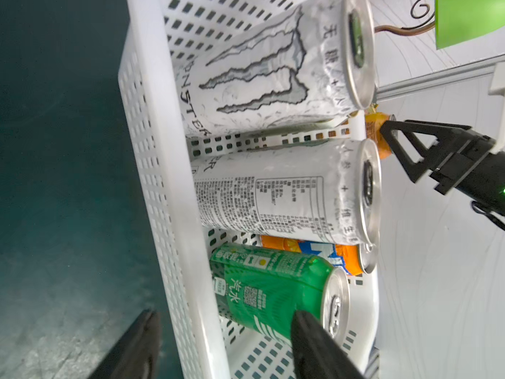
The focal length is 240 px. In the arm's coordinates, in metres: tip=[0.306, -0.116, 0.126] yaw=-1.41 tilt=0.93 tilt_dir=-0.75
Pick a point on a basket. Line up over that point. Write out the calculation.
Basket: at (219, 348)
Going straight down, the gripper lands at: (209, 315)
Offset right in the image: about 0.005 m
Offset up in the image: about -0.016 m
Image right, in the arm's axes = (cos(yaw), sin(yaw)) = (cos(-1.41), sin(-1.41)) = (0.160, -0.987)
Image up, in the arm's axes = (-sin(yaw), cos(yaw)) = (0.987, 0.160)
Move = offset right * image right + offset up * image up = 0.005 * (0.160, -0.987) + (-0.016) * (0.987, 0.160) = (-0.015, -0.007) m
Goal = tip + move = (0.306, -0.116) + (-0.015, -0.007) = (0.291, -0.123) m
Distance to move = sqrt((-0.015)^2 + (-0.007)^2) = 0.017 m
Already lined up (within 0.02 m)? 0.017 < 0.02, so yes
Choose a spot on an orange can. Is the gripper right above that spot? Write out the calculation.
Orange can: at (356, 257)
Going straight down, the gripper lands at: (209, 315)
Offset right in the image: about 0.165 m
Offset up in the image: about -0.005 m, ignoring height (the point only appears above the landing spot because of the viewpoint)
Image right, in the arm's axes = (cos(yaw), sin(yaw)) = (cos(-1.41), sin(-1.41)) = (0.160, -0.987)
Image up, in the arm's axes = (-sin(yaw), cos(yaw)) = (0.987, 0.160)
Move = offset right * image right + offset up * image up = 0.165 * (0.160, -0.987) + (-0.005) * (0.987, 0.160) = (0.021, -0.164) m
Goal = tip + move = (0.306, -0.116) + (0.021, -0.164) = (0.327, -0.280) m
Distance to move = sqrt(0.021^2 + (-0.164)^2) = 0.165 m
Lined up (within 0.02 m)? 0.165 >= 0.02, so no
